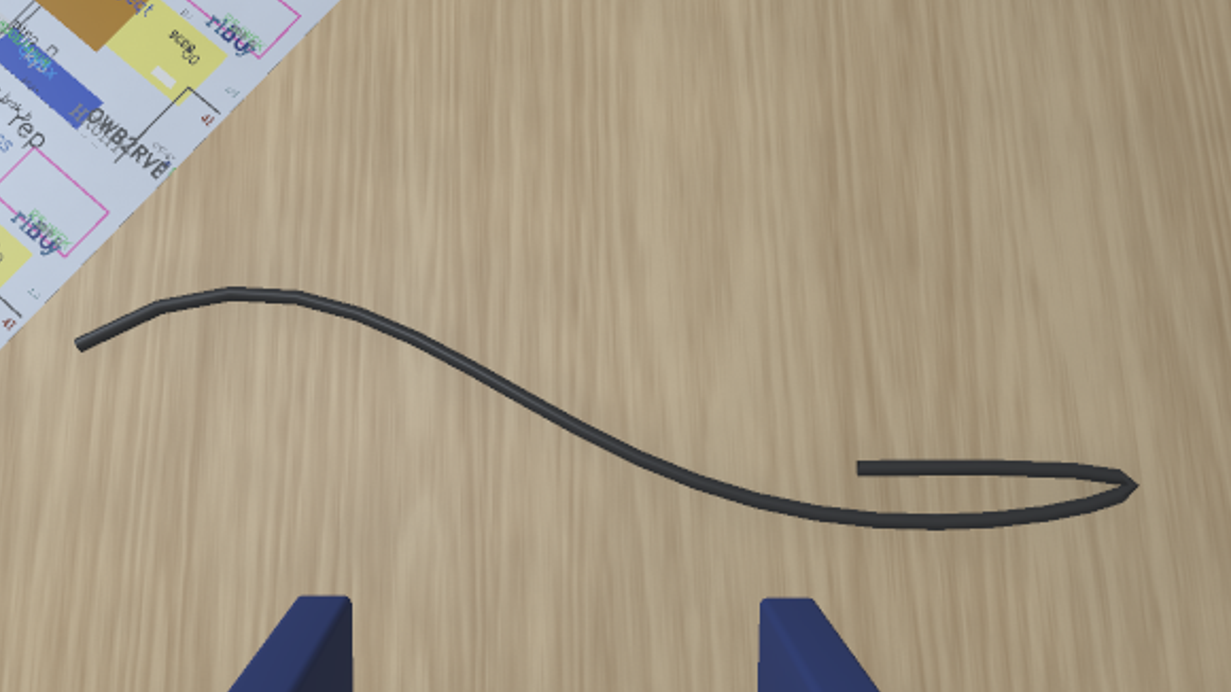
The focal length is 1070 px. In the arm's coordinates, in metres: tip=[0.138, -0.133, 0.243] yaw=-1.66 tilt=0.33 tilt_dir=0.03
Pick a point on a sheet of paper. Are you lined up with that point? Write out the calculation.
Sheet of paper: pixel (75, 64)
Spot straight below the gripper: (579, 627)
Gap right in the image ≈ -0.192 m
Gap up in the image ≈ 0.206 m
Image right, in the arm's axes = (cos(yaw), sin(yaw)) = (cos(-1.66), sin(-1.66)) = (-0.089, -0.996)
Image up, in the arm's axes = (-sin(yaw), cos(yaw)) = (0.996, -0.089)
Move = gap right × image right + gap up × image up = -0.192 × (-0.089, -0.996) + 0.206 × (0.996, -0.089) = (0.222, 0.173) m
Target = tip + move = (0.138, -0.133) + (0.222, 0.173) = (0.360, 0.040) m
Distance to move = √(0.222² + 0.173²) = 0.281 m
Lined up (within 0.02 m)? 0.281 ≥ 0.02, so no
